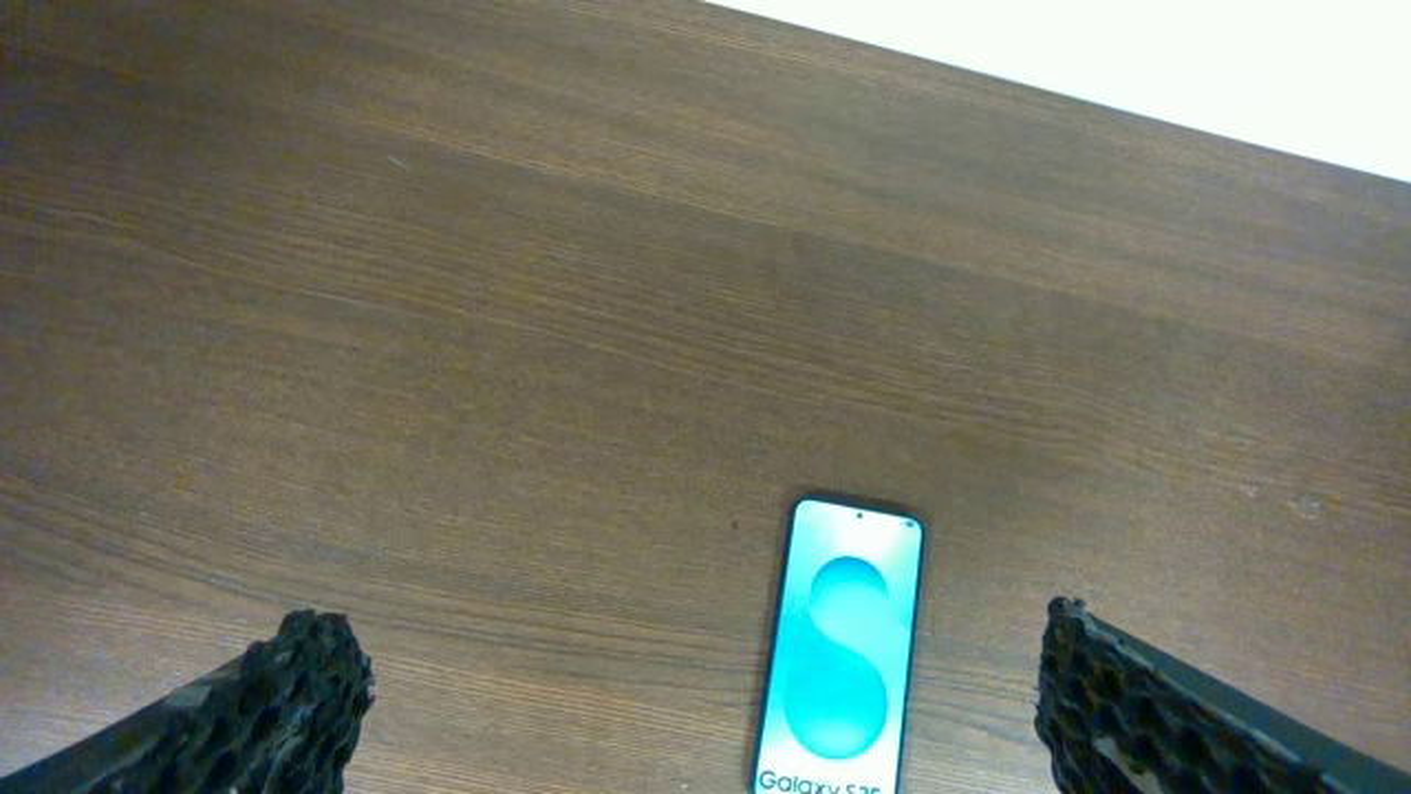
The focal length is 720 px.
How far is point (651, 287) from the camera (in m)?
0.420
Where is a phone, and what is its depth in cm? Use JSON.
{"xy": [849, 583], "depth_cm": 38.6}
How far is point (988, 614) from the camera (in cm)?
40.0
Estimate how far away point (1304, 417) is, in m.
0.454
